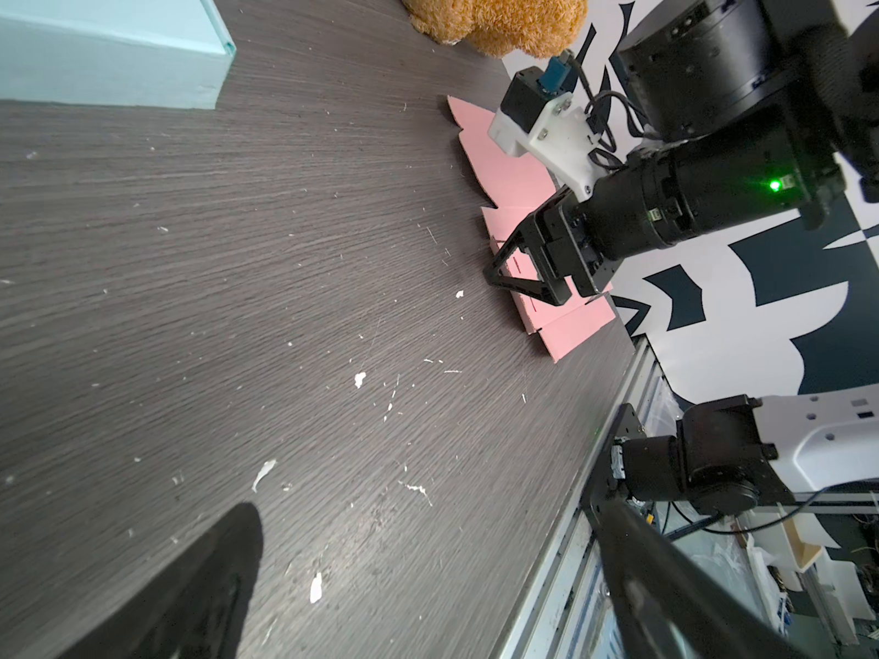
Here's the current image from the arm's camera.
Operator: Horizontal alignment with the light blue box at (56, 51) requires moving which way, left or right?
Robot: left
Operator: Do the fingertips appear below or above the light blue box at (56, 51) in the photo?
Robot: below
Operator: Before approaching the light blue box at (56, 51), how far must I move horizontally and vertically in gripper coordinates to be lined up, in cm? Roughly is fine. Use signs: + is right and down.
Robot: [-16, -11]
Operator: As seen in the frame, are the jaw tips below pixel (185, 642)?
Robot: no
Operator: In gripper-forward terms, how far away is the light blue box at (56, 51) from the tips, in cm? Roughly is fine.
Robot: 13
